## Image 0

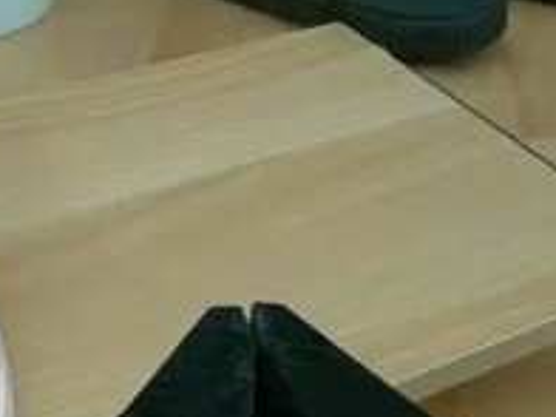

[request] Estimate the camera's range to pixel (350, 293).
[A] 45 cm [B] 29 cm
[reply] B
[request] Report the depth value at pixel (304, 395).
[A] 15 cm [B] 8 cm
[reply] B
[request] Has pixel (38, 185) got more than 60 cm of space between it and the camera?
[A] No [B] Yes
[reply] A
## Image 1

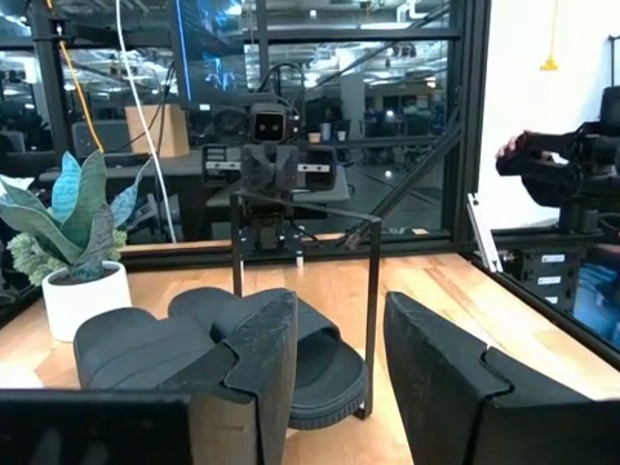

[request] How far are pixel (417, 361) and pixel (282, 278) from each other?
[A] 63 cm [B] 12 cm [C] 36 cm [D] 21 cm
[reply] A
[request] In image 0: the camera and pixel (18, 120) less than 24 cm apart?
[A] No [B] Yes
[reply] A
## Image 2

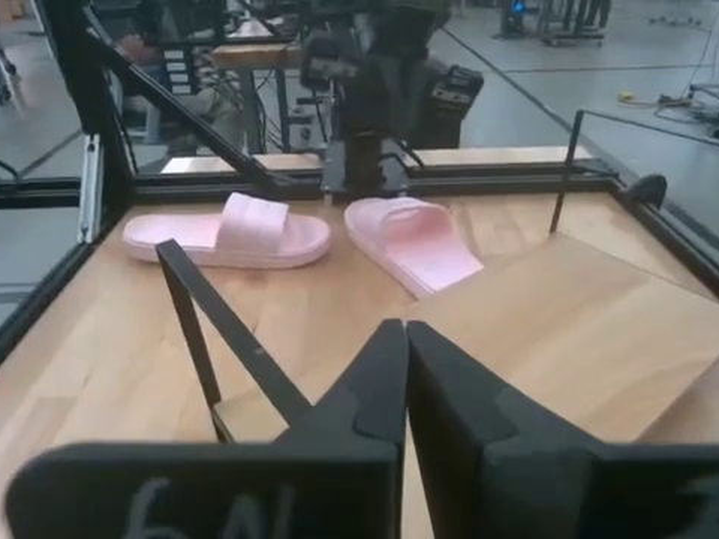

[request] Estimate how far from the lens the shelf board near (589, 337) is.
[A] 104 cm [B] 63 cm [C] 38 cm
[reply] C
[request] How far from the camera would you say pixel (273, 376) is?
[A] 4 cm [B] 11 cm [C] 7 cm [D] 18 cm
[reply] D
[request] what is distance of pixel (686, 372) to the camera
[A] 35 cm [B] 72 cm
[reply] A
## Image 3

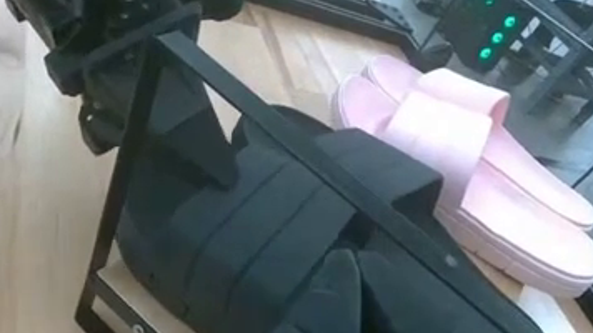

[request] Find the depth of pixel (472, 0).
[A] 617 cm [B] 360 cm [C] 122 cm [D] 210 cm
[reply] B
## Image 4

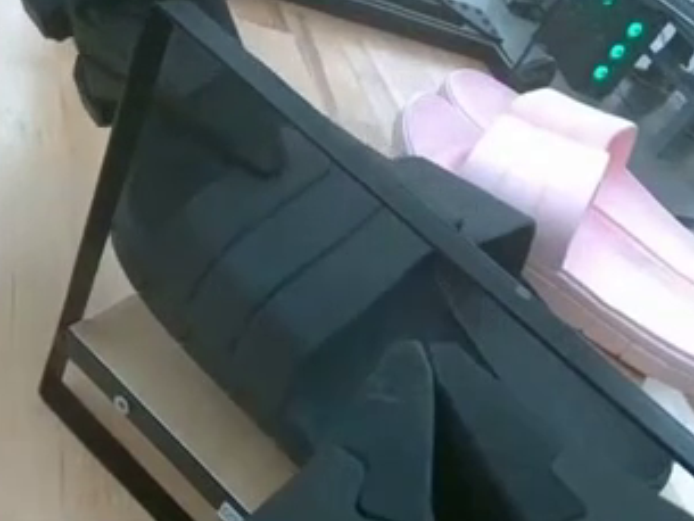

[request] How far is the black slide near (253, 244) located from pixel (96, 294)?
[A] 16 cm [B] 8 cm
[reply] B
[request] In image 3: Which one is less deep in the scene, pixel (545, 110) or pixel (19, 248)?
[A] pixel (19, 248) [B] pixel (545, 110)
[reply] A
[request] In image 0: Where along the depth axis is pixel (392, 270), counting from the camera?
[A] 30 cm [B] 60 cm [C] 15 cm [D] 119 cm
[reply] A
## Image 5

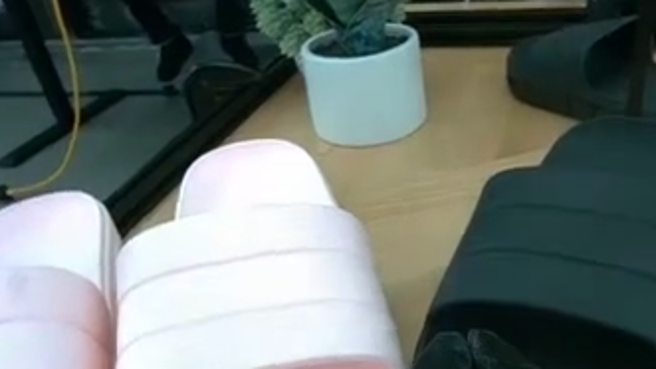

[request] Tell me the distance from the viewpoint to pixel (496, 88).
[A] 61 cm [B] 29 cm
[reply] A
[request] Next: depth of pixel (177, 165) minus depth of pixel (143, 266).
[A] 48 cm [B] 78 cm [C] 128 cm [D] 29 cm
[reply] D
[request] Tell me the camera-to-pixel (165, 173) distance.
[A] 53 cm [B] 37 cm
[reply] A
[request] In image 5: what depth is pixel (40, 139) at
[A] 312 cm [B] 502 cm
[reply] A
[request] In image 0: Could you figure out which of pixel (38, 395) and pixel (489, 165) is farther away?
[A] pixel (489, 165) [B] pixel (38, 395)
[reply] A
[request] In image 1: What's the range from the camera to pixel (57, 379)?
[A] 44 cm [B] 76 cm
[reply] A
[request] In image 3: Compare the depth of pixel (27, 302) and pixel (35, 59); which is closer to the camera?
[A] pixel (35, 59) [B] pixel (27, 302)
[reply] B
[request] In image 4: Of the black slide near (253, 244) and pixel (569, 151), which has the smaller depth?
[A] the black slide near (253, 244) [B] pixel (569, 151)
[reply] A
